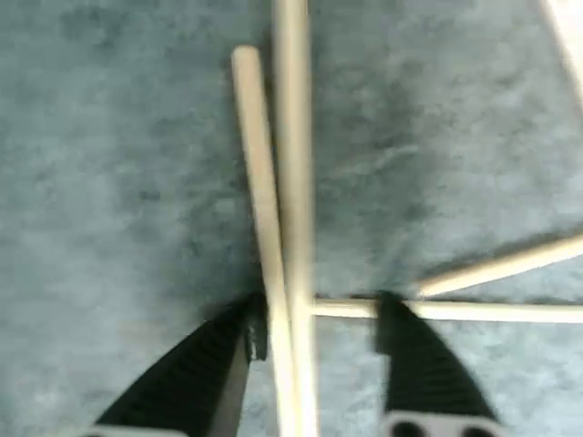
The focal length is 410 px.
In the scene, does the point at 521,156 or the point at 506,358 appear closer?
the point at 521,156

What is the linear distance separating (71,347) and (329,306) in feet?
0.289

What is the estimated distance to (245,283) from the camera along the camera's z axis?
13.1 centimetres

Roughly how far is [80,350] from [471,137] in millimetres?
140

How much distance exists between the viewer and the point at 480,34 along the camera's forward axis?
100 mm

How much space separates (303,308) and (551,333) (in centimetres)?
8.1

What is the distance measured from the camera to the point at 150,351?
0.462ft

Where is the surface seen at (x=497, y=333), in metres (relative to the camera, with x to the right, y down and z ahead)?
(0.064, 0.037, 0.134)

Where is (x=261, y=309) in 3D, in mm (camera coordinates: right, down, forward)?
(-12, 28, 125)

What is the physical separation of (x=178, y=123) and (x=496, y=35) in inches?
3.25

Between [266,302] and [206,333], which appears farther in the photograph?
[266,302]

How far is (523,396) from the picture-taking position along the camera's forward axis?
146 millimetres

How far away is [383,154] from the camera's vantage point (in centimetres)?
11.2

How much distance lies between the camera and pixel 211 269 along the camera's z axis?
0.128 metres

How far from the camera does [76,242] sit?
0.122 m

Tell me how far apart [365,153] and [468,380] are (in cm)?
6.0

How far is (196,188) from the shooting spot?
0.117m

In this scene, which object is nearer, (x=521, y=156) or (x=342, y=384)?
(x=521, y=156)

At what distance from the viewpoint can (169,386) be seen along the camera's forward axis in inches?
3.41

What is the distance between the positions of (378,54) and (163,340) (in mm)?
111

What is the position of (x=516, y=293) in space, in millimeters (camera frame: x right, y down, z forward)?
(68, 24, 130)
